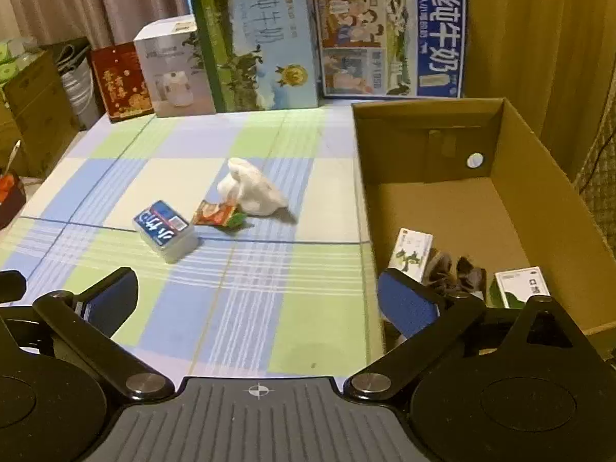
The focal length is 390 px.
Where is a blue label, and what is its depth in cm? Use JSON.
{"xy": [160, 222], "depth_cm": 47.6}
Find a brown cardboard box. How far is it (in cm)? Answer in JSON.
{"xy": [511, 213], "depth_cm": 40.3}
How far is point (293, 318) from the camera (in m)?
0.370
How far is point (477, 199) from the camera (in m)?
0.445
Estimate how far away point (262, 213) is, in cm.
48.8
